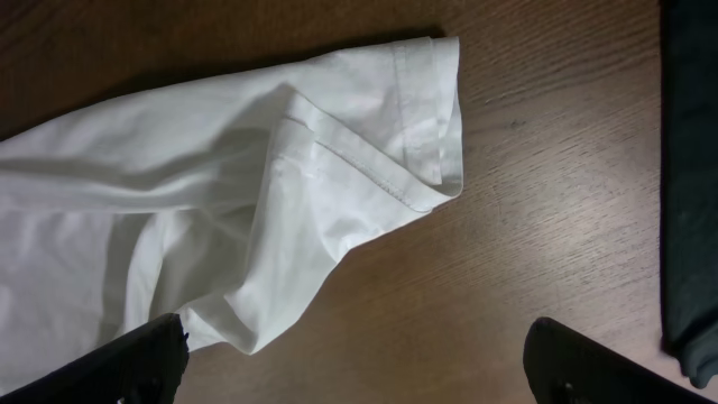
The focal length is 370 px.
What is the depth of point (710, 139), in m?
0.220
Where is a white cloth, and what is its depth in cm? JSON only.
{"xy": [195, 194], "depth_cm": 23.2}
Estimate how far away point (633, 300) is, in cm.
27.3
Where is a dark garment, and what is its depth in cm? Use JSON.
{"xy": [689, 237], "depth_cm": 24.7}
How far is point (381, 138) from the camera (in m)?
0.220
